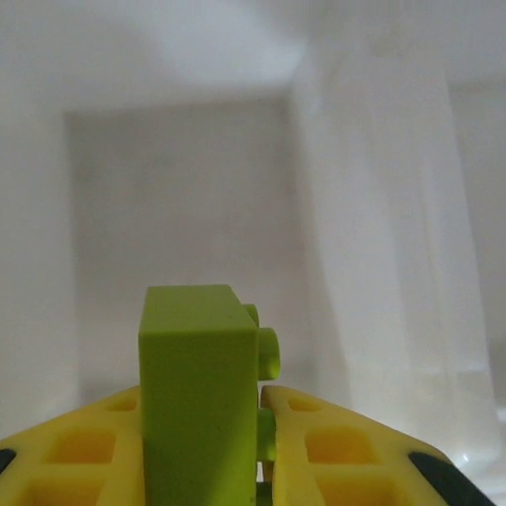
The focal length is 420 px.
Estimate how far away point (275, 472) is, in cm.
6.4
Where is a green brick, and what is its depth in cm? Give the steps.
Position in the image: (195, 369)
Opposite edges: (141, 395), (257, 395)
Span in the image = 257 - 141 = 116 px
Physical span ~ 1.9 cm
Depth = focal length * physical span / span in the image = 420 * 1.9 / 116 = 6.9 cm
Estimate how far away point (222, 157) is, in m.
0.182
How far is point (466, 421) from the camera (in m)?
0.099
